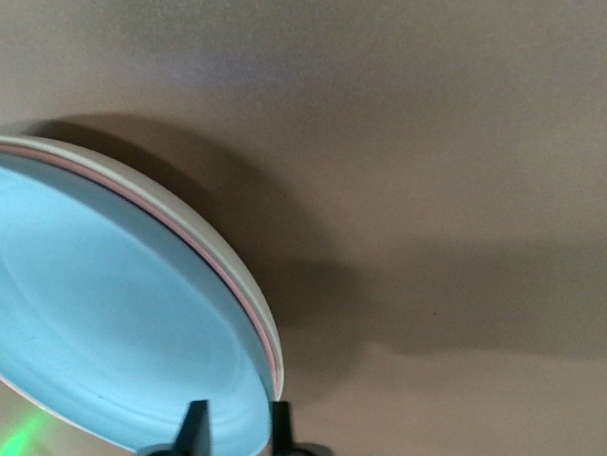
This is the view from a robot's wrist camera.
[INFO] the beige plate at x=192, y=220 L-R distance from jaws: 16 millimeters to the left
[INFO] measured fingertip distance to the pink plate at x=240, y=290: 52 millimeters
[INFO] Gripper-view vertical move to the beige plate at x=192, y=220: up
